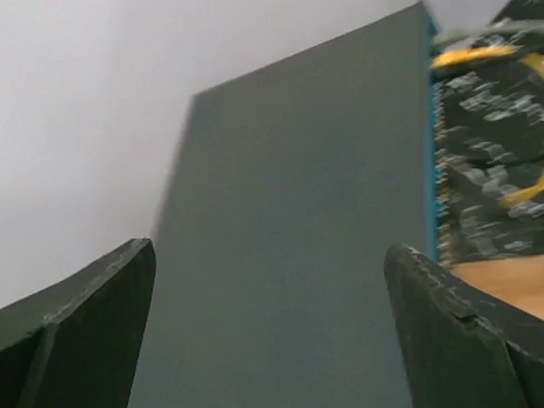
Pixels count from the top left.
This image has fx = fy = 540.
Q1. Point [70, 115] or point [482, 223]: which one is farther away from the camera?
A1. Point [482, 223].

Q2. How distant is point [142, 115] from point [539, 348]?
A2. 0.616 m.

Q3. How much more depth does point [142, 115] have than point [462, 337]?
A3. 0.554 m.

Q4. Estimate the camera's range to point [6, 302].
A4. 0.654 m.

